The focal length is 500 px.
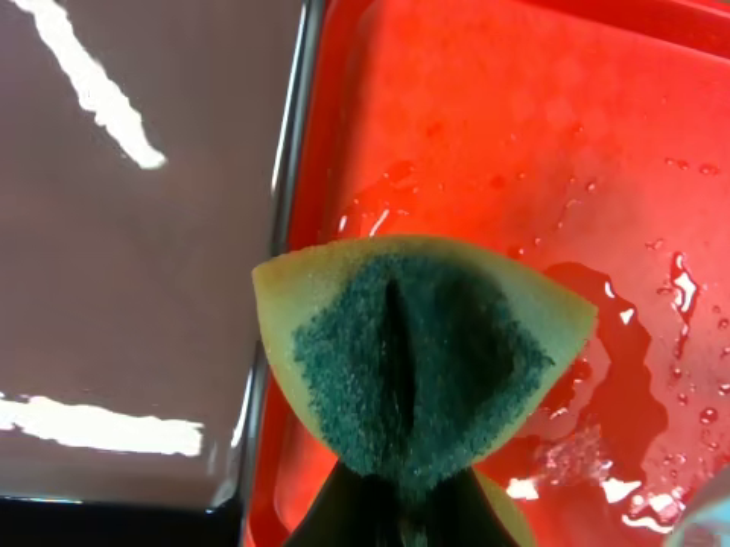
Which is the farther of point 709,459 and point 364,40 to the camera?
point 709,459

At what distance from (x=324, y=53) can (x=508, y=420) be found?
16.5 cm

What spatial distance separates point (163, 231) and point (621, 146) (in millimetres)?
201

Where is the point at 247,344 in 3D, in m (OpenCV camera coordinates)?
(-0.051, 0.031, 0.222)

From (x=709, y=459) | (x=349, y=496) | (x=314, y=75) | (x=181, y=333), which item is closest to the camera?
(x=349, y=496)

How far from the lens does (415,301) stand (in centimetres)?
7.4

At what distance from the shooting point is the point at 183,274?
0.214m

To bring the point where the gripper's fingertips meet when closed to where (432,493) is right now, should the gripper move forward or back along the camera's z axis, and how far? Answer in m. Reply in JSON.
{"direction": "back", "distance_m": 0.028}

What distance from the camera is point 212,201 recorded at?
20.8cm

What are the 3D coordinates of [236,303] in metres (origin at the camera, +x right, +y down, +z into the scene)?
(-0.055, 0.013, 0.218)

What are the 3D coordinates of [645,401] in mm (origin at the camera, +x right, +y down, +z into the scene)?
(145, 67, 242)

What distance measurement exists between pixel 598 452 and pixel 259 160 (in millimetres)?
220

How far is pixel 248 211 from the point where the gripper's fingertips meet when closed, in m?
0.140

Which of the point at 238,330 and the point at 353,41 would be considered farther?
the point at 238,330

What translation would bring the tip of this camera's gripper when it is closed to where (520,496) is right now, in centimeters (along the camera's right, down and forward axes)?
(7.4, 8.3, 15.6)

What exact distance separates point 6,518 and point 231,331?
0.125 metres

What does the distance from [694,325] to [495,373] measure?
0.722 ft

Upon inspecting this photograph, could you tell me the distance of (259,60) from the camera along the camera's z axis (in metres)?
0.196

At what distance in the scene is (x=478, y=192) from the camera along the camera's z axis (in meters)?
0.213

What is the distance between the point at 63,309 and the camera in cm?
21.5

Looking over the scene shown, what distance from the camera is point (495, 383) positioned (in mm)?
70

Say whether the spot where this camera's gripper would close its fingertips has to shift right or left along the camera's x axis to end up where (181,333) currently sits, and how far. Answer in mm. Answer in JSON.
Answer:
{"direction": "left", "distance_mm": 86}

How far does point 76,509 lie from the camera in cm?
23.3

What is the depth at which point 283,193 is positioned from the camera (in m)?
0.206

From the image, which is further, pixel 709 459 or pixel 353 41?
pixel 709 459

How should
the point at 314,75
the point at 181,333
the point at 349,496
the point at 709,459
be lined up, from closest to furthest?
the point at 349,496 < the point at 314,75 < the point at 181,333 < the point at 709,459

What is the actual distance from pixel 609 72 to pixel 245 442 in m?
0.232
